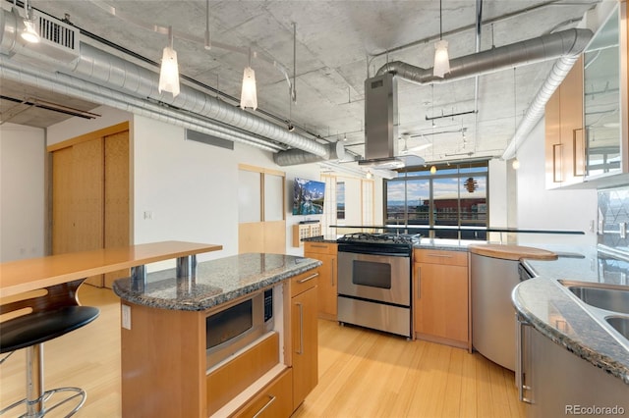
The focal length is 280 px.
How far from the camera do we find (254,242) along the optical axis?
19.8ft

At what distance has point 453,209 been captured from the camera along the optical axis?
966 cm

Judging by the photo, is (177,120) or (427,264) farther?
(177,120)

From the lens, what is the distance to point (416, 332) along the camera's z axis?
2834mm

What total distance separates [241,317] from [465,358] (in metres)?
2.11

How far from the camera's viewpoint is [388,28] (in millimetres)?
2533

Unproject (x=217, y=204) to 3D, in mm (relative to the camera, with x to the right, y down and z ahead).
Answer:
(-1742, -80, 5121)

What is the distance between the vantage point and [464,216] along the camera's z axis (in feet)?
31.1

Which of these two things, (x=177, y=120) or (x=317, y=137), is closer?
(x=177, y=120)

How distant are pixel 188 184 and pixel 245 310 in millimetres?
3637

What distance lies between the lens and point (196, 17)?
234cm

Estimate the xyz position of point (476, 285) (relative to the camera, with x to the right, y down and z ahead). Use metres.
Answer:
(1.41, 0.67, 2.48)

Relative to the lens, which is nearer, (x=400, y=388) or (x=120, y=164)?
(x=400, y=388)

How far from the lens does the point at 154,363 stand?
1.27m

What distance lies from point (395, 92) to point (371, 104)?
0.89 feet

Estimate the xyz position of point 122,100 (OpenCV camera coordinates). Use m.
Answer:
(-2.29, -1.30, 3.40)

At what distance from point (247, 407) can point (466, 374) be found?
5.96 feet

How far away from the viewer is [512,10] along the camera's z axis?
7.61 feet

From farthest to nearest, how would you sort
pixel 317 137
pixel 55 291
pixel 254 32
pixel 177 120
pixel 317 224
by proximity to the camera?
pixel 317 224 > pixel 317 137 > pixel 177 120 > pixel 254 32 > pixel 55 291

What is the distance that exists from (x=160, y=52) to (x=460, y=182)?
9.23 metres

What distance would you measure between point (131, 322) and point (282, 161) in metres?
5.27

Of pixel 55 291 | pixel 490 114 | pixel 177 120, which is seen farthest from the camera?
pixel 490 114

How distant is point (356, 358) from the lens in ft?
8.29
